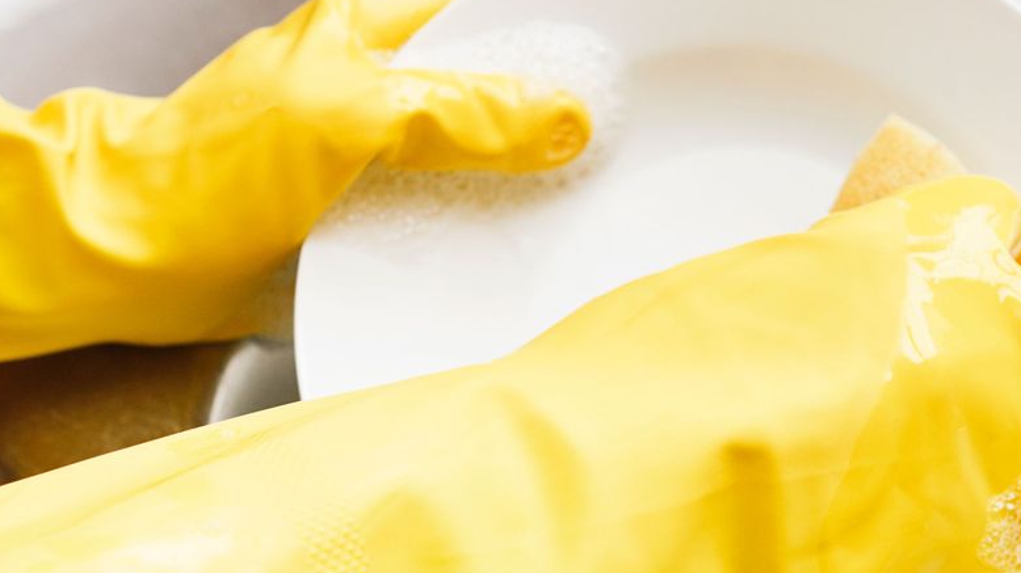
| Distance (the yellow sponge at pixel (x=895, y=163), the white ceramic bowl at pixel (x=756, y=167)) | 0.049 meters |
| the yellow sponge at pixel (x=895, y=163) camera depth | 0.412 meters |
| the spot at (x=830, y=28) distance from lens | 0.447 meters |
